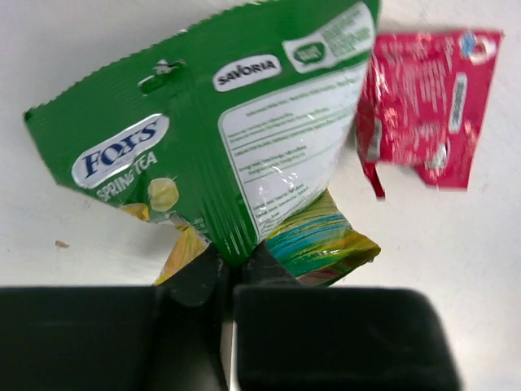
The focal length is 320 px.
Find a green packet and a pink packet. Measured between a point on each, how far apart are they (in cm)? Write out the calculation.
Green packet: pixel (217, 126), depth ~ 10.1 cm
Pink packet: pixel (422, 105), depth ~ 16.2 cm
Difference across the image ~ 10.0 cm
Depth difference = 16.2 - 10.1 = 6.1 cm
Total distance = sqrt(difference across the image**2 + depth difference**2) = sqrt(10.0**2 + 6.1**2) = 11.7 cm
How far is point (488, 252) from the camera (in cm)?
25.7
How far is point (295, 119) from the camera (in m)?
0.103
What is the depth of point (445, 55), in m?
0.166
